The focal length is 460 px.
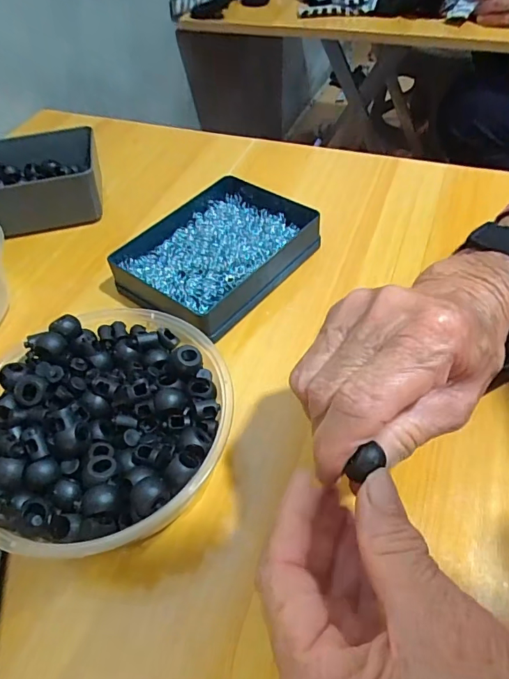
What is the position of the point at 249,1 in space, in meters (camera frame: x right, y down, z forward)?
(-0.008, -0.582, 0.813)

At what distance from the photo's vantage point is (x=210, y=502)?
0.257m

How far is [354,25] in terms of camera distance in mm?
752

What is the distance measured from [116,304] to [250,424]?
15.9cm

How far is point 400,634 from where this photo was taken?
13.6cm

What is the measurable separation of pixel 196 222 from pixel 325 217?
0.118 m

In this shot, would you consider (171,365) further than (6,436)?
Yes

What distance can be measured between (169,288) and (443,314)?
0.234 m

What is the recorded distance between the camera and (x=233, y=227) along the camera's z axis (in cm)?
39.7

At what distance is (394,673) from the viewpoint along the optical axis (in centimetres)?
12.8

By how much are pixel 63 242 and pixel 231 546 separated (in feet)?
1.043

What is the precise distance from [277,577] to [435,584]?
51 millimetres

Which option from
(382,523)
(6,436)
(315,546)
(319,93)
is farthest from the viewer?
(319,93)

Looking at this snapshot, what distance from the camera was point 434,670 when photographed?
124 mm

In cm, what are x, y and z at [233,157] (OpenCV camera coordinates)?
(-2.3, -19.5, 49.9)

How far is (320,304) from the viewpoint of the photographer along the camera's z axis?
1.192 ft

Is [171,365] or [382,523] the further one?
[171,365]

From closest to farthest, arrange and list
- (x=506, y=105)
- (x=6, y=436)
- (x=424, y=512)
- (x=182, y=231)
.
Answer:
(x=6, y=436), (x=424, y=512), (x=182, y=231), (x=506, y=105)

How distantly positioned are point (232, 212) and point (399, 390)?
28.1 centimetres

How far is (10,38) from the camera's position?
564 mm

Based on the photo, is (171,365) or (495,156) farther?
(495,156)

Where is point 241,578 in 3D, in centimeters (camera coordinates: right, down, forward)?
(-0.7, 12.6, 23.8)

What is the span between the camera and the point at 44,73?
24.56 inches
